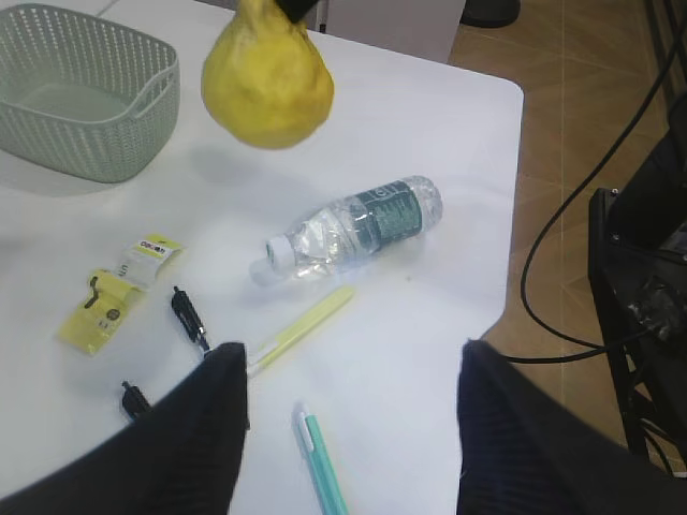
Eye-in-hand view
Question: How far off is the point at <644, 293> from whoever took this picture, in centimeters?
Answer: Its depth is about 51.2 cm.

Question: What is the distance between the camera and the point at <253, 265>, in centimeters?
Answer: It's about 50.8 cm away.

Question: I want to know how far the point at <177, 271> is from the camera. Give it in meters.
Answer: Somewhere near 0.494 m.

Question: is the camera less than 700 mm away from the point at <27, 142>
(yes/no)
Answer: Yes.

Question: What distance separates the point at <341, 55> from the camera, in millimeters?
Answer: The camera is 743 mm from the point at <341, 55>.

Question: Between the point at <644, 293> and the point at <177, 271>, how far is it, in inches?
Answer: It comes to 17.5 in.

